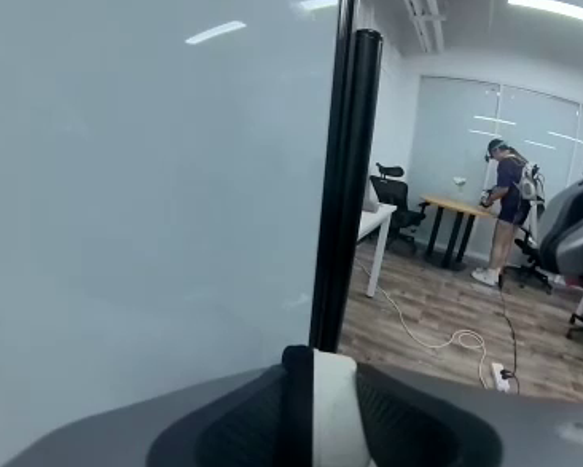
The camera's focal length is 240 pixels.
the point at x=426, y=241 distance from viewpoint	301.8 centimeters
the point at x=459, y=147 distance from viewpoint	267.7 centimeters
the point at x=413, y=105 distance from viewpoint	288.3 centimeters
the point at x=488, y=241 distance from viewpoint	254.6 centimeters
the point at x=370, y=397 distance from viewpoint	7.9 centimeters
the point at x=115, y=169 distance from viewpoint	5.3 centimeters
